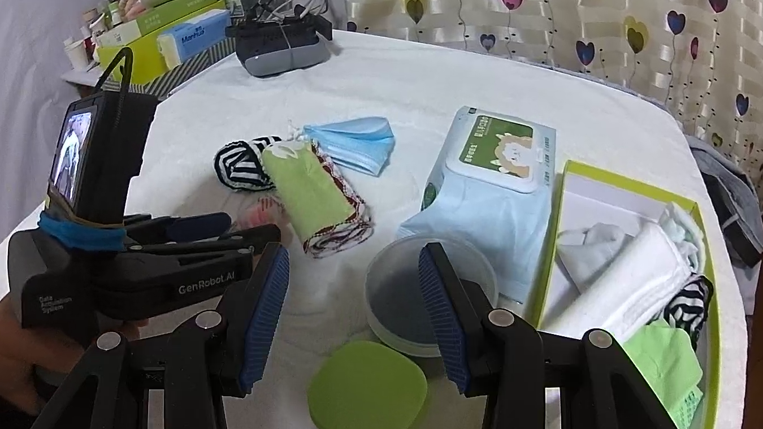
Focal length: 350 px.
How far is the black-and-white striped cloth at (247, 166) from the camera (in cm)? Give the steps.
Real size ≈ 4.6 cm
Edges: (247, 141), (247, 190)
Apparent size = 190 - 141 = 49 px
Depth = focal length · real size / apparent size = 350 · 4.6 / 49 = 32.9 cm
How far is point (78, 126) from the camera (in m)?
0.130
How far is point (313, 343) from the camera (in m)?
0.199
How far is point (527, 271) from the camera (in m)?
0.181
